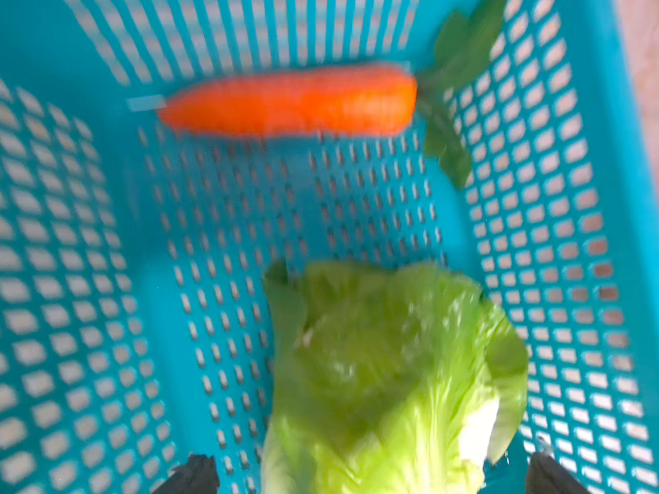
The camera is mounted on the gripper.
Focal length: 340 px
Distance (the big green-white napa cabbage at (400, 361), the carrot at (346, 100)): 13.7 cm
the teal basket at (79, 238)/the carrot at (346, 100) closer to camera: The teal basket
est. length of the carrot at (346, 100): 14.1 cm
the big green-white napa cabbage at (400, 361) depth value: 14.2 cm
